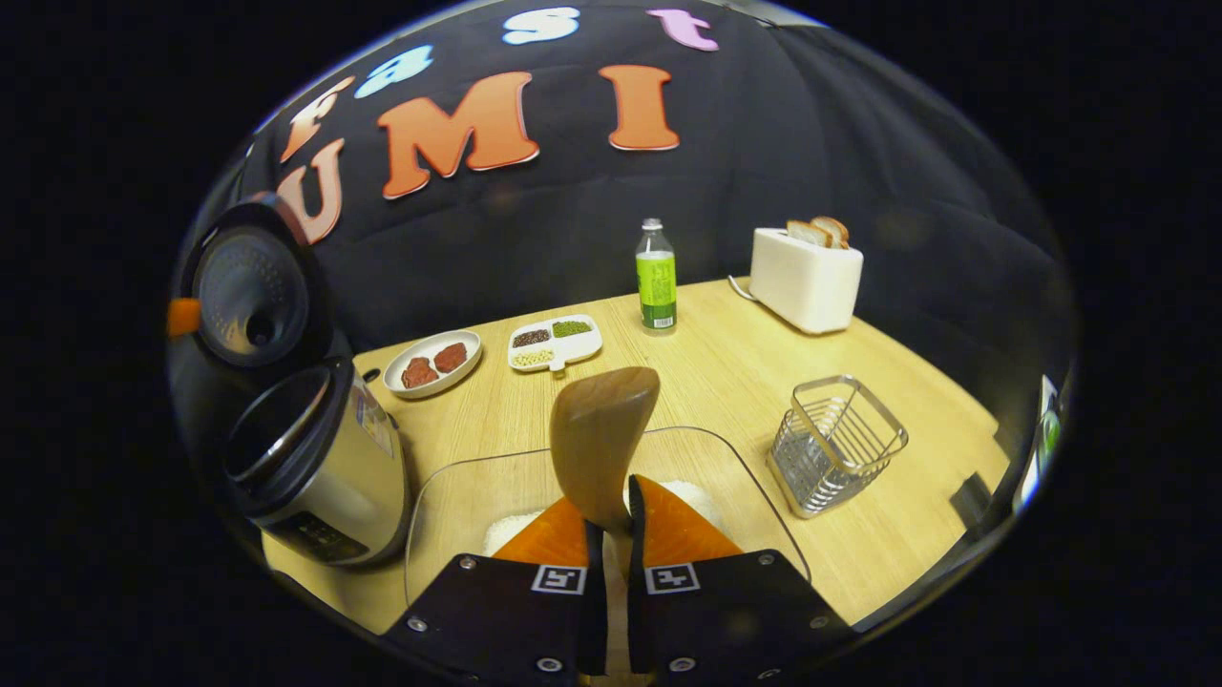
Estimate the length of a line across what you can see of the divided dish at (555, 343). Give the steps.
True span ≈ 16.0 cm
Edge pixels: (508, 356), (600, 335)
Span in pixels = √((600 − 508)² + (356 − 335)²) = 94 px
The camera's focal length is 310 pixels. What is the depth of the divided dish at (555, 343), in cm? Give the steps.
Distance from the camera = focal length × true span ÷ span in pixels = 310 × 16.0 ÷ 94 = 52.8 cm
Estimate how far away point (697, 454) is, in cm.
27.8
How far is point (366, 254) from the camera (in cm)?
52.9
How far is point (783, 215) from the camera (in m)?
0.65
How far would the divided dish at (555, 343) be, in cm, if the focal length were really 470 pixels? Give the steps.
Distance from the camera = focal length × true span ÷ span in pixels = 470 × 16.0 ÷ 94 = 80.0 cm
